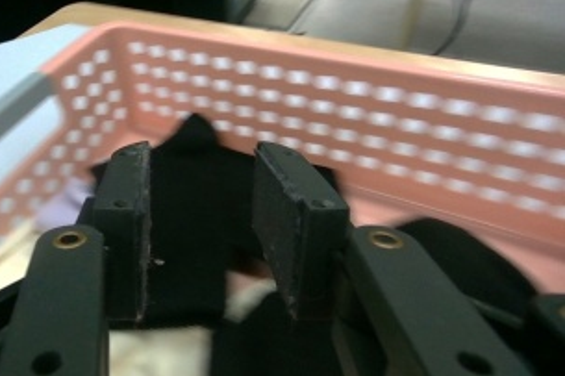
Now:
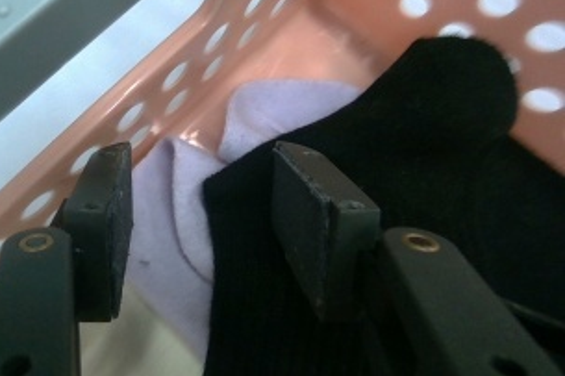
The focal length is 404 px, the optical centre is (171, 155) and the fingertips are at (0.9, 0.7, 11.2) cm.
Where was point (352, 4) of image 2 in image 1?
[147, 121]
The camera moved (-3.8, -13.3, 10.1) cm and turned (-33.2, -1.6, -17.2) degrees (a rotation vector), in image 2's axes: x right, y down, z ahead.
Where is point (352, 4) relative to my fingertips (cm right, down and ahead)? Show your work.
In image 1: (147, 121)
Lens distortion: small
Without the rotation = (147, 121) rotated by (33.2, 1.6, 17.2) degrees = (210, -162)
Parallax in y = -162 - 4 = -166 px
Pixels from centre = -162 - 155 = -317 px
Depth = (focal length * move down - pixels from centre * move ahead) / parallax = (404 * (-13.3) - (-317) * 10.1) / (-166) = (-5373.2 - (-3201.7)) / (-166) = -2171.5 / (-166) = 13.1 cm
Right of the camera = (x - centre x) * depth / focal length = (352 - 171) * 13.1 / 404 = 5.9 cm
Down from the camera = (y - centre y) * depth / focal length = (4 - 155) * 13.1 / 404 = -4.9 cm
Offset = (right, down, depth) - fingertips = (5.9, -4.9, 13.1) - (0.9, 0.7, 11.2) = (5.0, -5.6, 1.9) cm
Between the fingers? no
